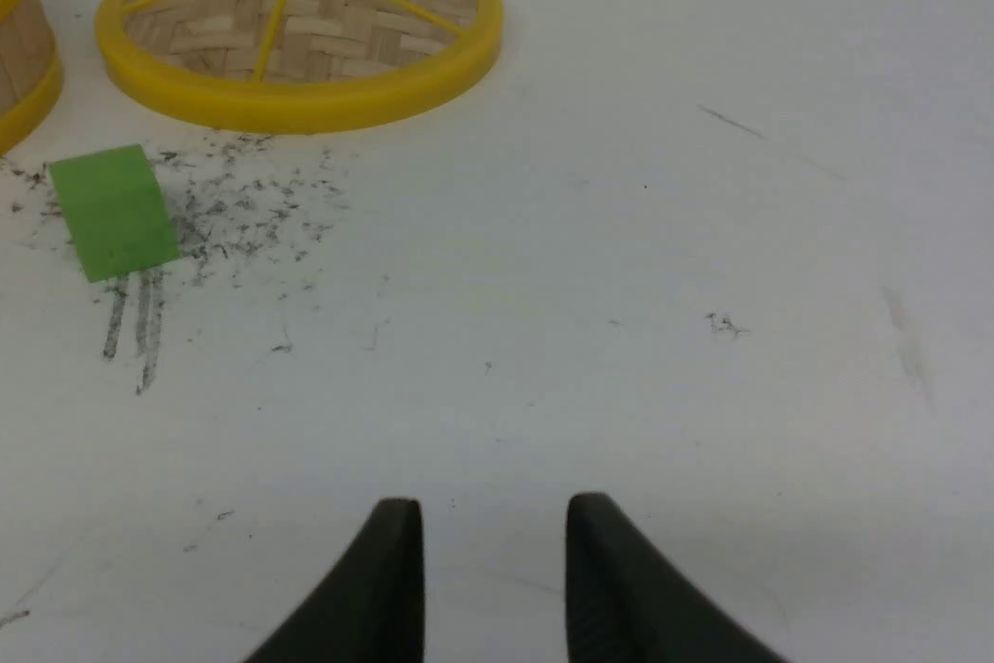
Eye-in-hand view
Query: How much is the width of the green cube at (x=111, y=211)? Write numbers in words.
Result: Four centimetres.
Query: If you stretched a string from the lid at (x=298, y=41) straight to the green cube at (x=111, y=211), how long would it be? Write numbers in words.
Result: Fifteen centimetres.
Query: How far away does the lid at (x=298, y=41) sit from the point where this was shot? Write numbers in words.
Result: Forty-two centimetres.
